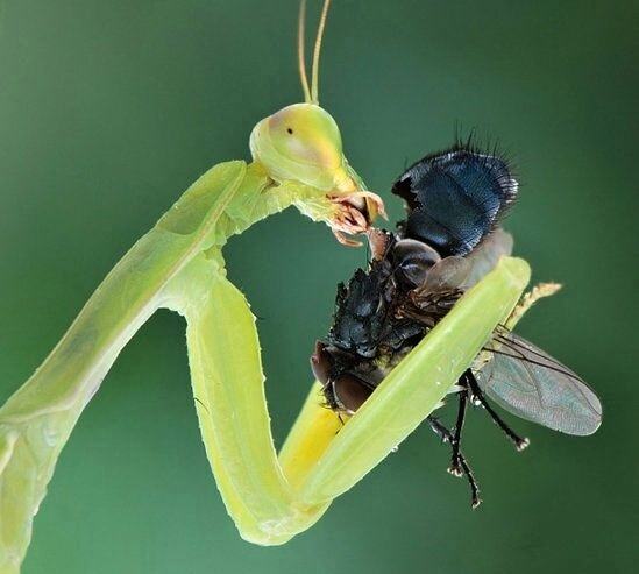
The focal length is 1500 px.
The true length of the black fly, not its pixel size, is 0.012 meters.
